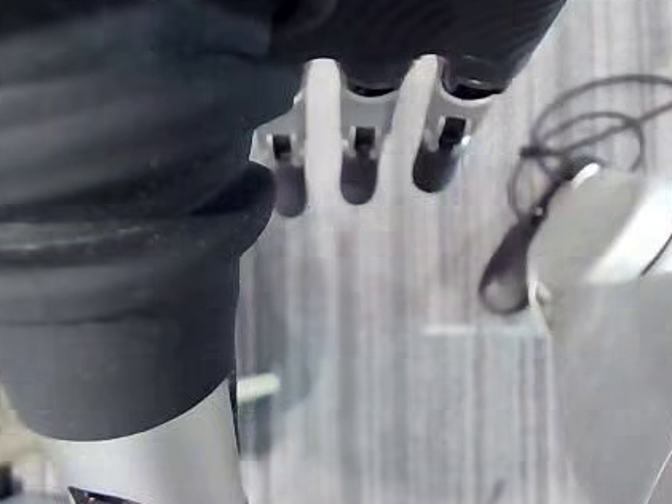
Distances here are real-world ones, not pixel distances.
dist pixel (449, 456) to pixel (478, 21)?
roughly 24.4 in
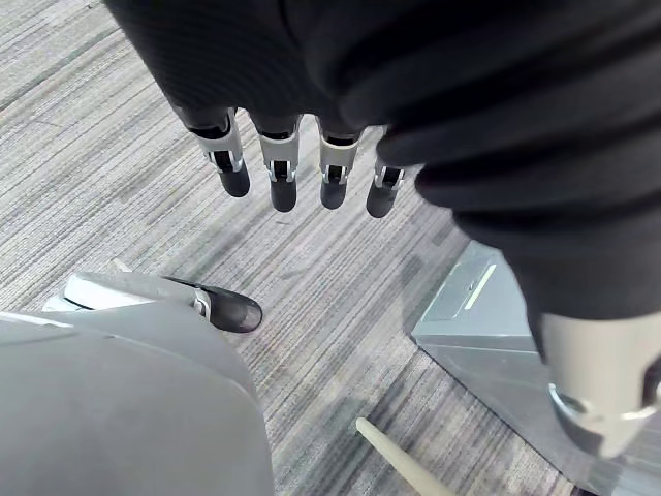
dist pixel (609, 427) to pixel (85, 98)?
roughly 32.3 in
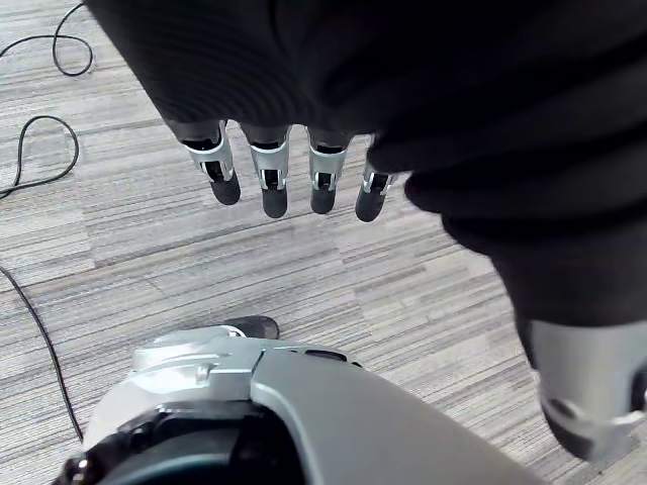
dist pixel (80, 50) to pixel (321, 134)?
roughly 34.8 in
